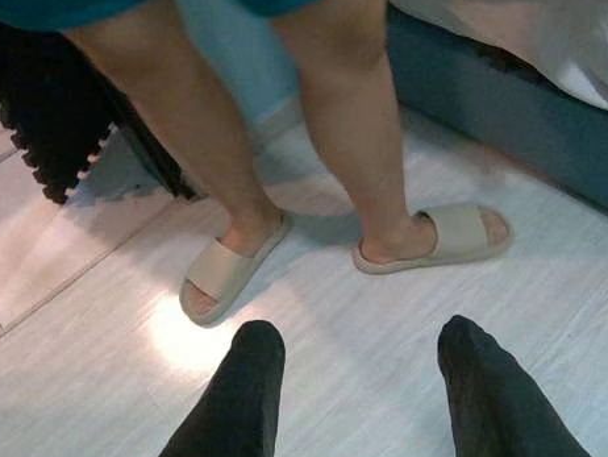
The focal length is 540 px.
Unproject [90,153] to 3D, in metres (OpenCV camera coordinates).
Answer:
(-0.450, -0.158, 1.174)

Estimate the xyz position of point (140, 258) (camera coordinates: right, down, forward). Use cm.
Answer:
(-29.5, 5.5, 99.5)

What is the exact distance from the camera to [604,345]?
2.373 ft

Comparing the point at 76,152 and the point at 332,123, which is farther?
the point at 76,152

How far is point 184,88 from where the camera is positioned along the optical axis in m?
0.637

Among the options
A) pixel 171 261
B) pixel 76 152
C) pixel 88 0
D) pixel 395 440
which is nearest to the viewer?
pixel 88 0

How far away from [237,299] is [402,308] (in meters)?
0.270

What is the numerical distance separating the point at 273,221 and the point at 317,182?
0.153 meters

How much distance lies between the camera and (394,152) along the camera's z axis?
0.682 m

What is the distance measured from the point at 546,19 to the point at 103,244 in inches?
32.25

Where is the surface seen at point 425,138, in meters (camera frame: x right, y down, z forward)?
(0.227, -0.166, 1.013)

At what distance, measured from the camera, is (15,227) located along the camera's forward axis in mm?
1119

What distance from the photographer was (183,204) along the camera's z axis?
1.054 m

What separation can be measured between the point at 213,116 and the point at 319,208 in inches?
13.07

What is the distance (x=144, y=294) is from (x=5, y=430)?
0.292 metres

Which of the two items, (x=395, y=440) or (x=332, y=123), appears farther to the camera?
(x=395, y=440)

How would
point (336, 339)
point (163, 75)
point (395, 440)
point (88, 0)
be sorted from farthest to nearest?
point (336, 339), point (395, 440), point (163, 75), point (88, 0)

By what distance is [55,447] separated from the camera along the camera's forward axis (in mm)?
812

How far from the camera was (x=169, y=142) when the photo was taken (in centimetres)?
71.0

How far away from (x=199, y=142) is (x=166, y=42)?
14.6 cm

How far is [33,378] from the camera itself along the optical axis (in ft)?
2.920

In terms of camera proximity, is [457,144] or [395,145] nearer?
[395,145]

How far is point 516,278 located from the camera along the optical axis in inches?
31.83
